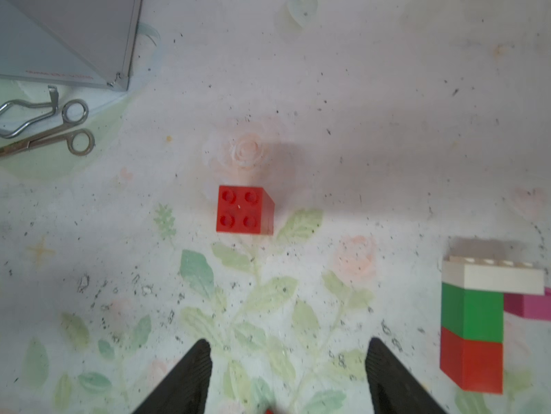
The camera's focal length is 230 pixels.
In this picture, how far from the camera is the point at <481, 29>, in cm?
The depth at the point at <481, 29> is 23.8 cm.

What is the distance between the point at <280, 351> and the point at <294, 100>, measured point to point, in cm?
The estimated distance from the point at <294, 100> to the point at <280, 351> is 24.1 cm.

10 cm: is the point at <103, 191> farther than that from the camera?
Yes

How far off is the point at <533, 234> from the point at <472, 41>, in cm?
From the point at <472, 41> to the point at <533, 234> it is 19.3 cm.

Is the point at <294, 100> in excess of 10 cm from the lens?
Yes

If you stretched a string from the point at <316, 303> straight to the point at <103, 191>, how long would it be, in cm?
Between the point at <316, 303> and the point at <103, 191>, the distance is 25.3 cm.

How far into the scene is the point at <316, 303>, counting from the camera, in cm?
Looking through the camera, the point at <316, 303> is about 22.6 cm away.

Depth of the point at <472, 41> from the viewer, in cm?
The camera sees the point at <472, 41> at a depth of 23.8 cm.

